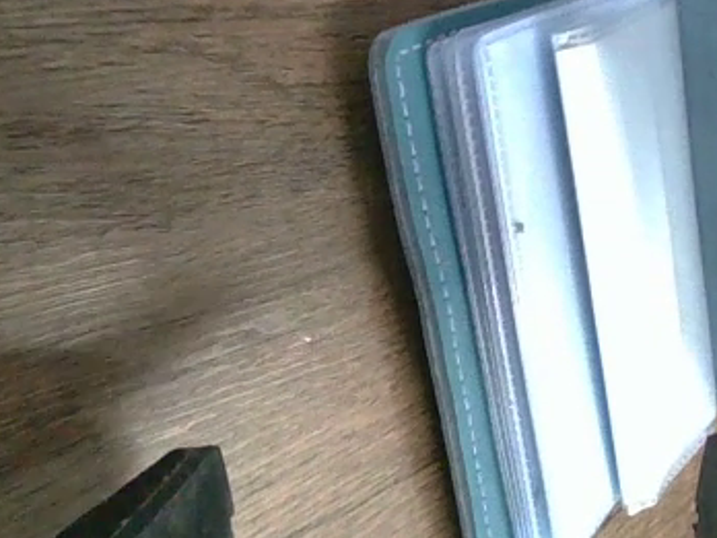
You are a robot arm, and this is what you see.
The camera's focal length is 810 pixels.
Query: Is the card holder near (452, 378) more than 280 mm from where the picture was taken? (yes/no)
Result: no
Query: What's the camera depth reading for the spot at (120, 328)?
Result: ~105 mm
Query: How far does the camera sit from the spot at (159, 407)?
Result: ~110 mm
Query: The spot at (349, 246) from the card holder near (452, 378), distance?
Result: ~27 mm
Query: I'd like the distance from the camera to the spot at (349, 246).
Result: ~125 mm
